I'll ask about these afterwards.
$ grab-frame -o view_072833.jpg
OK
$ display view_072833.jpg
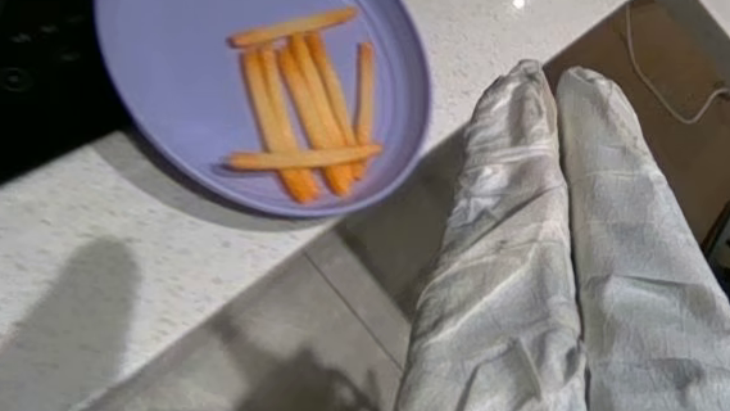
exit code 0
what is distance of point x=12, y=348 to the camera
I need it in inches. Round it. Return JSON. {"estimate_in": 14}
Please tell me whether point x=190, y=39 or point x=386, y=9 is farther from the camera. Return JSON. {"estimate": "point x=386, y=9"}
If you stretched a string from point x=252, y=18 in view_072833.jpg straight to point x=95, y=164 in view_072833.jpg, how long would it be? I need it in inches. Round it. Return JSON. {"estimate_in": 5}
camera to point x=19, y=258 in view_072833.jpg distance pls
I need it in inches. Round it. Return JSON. {"estimate_in": 15}
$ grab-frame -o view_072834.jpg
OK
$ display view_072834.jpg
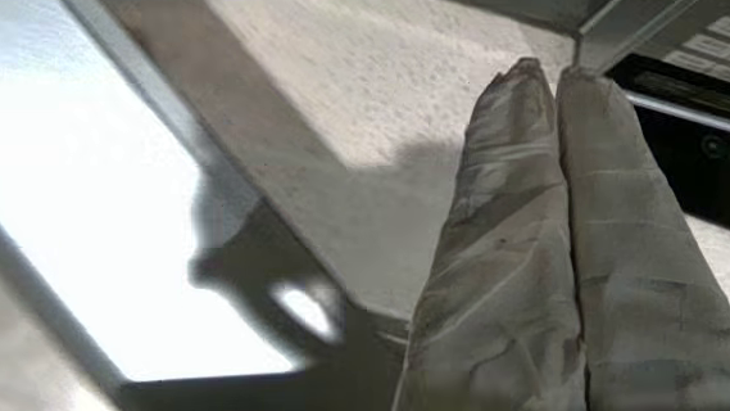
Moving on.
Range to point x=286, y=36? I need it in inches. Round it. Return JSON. {"estimate_in": 17}
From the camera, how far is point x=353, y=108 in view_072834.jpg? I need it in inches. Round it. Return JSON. {"estimate_in": 17}
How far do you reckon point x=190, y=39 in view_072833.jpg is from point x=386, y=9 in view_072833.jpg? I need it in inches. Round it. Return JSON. {"estimate_in": 5}
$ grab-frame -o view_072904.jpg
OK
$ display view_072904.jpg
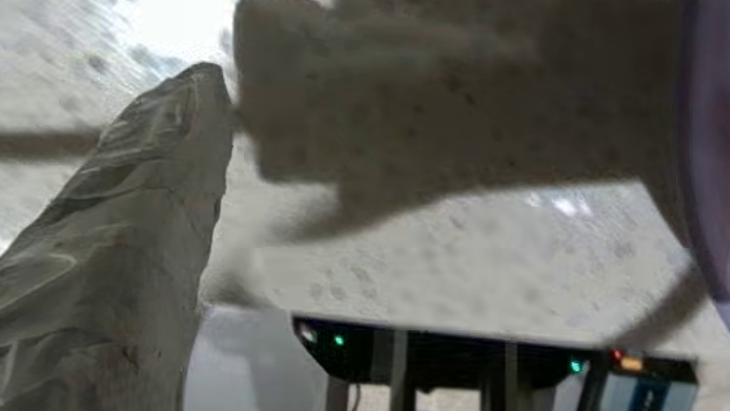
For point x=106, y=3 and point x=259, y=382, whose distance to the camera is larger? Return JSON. {"estimate": "point x=259, y=382"}
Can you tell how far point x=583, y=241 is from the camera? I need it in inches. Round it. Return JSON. {"estimate_in": 6}
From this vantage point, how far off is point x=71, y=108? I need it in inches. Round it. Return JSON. {"estimate_in": 6}
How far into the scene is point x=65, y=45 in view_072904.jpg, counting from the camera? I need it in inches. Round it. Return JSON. {"estimate_in": 6}
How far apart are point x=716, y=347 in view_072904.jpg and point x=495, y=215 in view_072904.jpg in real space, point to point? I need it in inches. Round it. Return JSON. {"estimate_in": 2}
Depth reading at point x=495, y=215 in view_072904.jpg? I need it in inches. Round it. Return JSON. {"estimate_in": 6}
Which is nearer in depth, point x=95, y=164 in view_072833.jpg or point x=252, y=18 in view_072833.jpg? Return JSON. {"estimate": "point x=95, y=164 in view_072833.jpg"}
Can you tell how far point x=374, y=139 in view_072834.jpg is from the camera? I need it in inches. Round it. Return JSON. {"estimate_in": 17}
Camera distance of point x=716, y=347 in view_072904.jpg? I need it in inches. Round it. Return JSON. {"estimate_in": 7}
